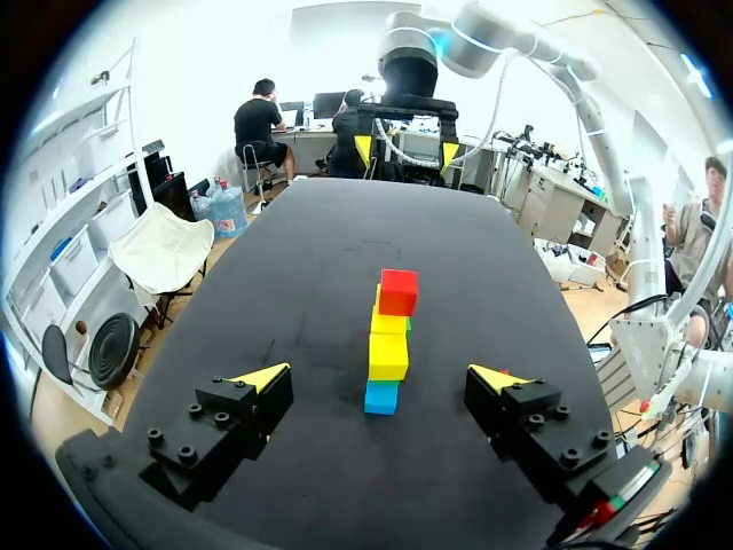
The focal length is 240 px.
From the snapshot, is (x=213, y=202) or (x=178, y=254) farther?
(x=213, y=202)

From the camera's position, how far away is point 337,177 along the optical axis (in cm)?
187.8

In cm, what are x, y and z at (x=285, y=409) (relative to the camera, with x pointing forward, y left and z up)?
(9.5, 4.3, -6.0)

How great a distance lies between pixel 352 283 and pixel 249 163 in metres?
2.132

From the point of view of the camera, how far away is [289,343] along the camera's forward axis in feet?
0.932

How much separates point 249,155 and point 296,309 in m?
2.093

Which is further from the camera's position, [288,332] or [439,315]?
[439,315]

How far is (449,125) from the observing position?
0.256 m

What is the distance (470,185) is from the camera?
2584mm

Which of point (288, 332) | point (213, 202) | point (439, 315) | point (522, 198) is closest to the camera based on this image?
point (288, 332)

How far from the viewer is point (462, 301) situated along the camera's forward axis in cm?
35.9

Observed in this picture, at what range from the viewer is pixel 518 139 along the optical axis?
1668mm

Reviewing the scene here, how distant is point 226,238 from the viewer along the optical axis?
5.800 feet

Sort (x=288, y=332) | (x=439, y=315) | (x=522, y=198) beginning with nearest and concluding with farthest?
(x=288, y=332), (x=439, y=315), (x=522, y=198)

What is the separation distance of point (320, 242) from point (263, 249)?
4.43 inches

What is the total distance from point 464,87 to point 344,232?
2.824m

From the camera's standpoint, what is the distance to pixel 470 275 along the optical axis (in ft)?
1.336

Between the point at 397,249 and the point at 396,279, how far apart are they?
0.249 meters

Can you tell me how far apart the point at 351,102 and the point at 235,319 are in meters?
1.952

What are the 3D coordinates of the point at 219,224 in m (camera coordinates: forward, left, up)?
(1.679, 1.335, 0.475)

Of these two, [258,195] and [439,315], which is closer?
[439,315]

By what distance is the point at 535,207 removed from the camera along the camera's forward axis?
167.8 centimetres

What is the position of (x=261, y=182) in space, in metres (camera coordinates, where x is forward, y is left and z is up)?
(2.173, 1.215, 1.022)
